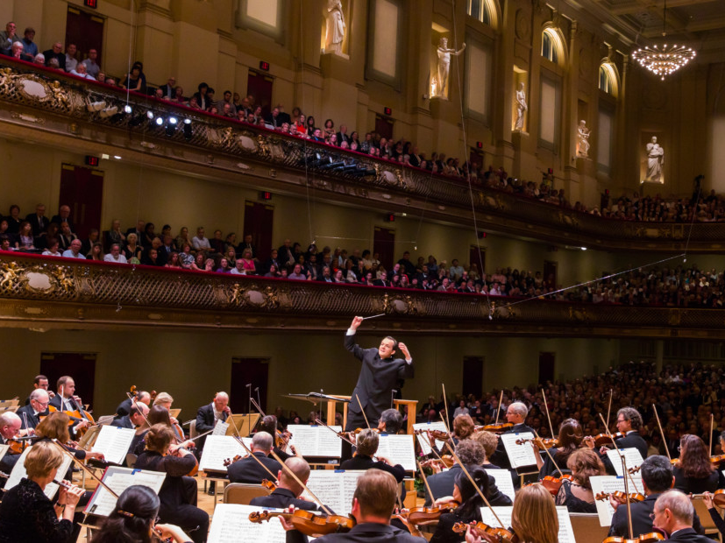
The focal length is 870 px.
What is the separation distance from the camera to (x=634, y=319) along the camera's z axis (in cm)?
2949

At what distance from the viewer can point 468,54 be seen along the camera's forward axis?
27.5 metres

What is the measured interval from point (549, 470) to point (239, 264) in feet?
35.0

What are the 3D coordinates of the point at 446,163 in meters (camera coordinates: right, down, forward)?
(2.41, -3.10, 24.88)

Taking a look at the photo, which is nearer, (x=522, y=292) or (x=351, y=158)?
(x=351, y=158)

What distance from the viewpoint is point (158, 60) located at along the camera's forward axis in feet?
62.5

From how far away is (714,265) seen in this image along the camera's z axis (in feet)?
108

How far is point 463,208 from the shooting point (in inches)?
974

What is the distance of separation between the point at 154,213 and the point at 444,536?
14641 millimetres

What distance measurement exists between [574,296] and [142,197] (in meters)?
16.4

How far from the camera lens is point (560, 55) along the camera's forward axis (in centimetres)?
3211

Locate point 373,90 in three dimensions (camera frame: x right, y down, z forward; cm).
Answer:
(30, -507, 2450)

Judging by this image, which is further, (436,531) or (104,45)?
(104,45)

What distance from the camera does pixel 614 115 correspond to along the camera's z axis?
3493 cm

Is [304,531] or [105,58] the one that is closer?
[304,531]

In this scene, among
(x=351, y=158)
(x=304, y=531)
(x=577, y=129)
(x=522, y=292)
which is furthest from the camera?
(x=577, y=129)

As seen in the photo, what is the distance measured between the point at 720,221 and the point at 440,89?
11.7 meters

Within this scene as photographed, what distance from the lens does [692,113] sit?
113ft

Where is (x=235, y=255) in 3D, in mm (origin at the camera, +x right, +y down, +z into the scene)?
(-2721, -349, 19006)

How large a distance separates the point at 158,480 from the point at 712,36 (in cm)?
3319

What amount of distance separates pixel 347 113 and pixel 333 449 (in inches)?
593

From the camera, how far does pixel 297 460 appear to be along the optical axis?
6338 mm

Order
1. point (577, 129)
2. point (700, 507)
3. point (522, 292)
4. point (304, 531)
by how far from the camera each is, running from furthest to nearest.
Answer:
point (577, 129) → point (522, 292) → point (700, 507) → point (304, 531)
